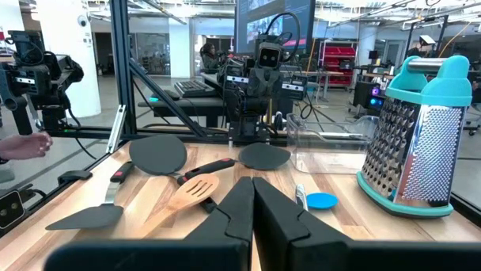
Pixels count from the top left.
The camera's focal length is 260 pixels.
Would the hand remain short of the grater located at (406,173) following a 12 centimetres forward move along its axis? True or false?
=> true
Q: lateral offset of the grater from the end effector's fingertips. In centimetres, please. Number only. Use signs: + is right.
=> 27.5
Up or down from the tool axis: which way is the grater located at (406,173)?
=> down
